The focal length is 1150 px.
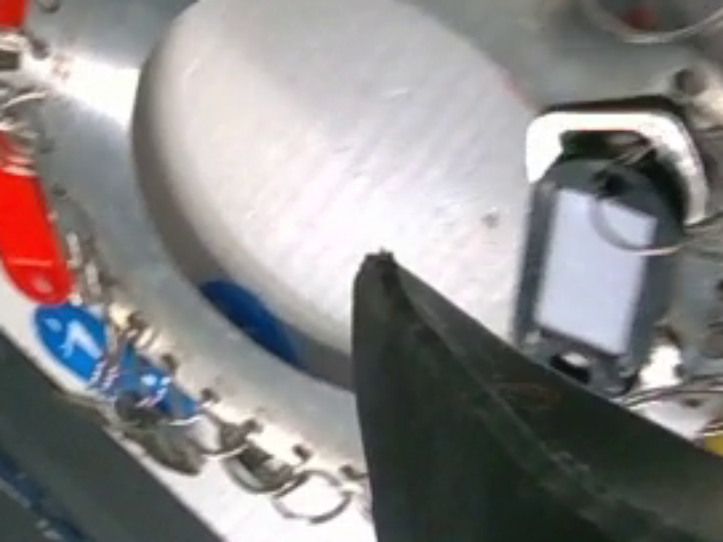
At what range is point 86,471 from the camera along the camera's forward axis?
31.1 centimetres

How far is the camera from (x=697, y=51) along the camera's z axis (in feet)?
0.56

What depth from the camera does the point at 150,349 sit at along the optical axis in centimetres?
26.2

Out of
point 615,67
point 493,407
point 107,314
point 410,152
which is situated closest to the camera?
point 493,407

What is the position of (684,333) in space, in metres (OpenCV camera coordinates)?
(0.049, 0.009, 0.194)

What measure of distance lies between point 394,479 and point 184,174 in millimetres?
118

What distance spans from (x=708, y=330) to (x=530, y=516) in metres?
0.12

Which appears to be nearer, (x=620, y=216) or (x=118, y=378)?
(x=620, y=216)

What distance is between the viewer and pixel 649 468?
0.09m

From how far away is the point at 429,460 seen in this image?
0.364 ft

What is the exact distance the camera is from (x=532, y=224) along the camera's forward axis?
191mm

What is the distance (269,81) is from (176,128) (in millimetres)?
27

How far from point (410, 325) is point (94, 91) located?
0.13m

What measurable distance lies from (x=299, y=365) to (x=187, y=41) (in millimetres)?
73

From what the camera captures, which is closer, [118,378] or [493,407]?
[493,407]

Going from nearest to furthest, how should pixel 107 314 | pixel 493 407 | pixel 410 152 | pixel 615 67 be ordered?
1. pixel 493 407
2. pixel 615 67
3. pixel 410 152
4. pixel 107 314

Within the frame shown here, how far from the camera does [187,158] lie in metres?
0.23

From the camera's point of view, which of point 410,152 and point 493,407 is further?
point 410,152

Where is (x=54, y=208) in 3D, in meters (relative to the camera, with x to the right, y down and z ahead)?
(-0.069, -0.014, 0.250)

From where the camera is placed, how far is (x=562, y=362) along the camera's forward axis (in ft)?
0.66

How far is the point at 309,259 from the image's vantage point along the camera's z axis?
224mm

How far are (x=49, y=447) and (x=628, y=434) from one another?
24.6 centimetres

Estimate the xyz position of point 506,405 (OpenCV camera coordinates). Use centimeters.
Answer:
(1.1, 1.1, 9.9)
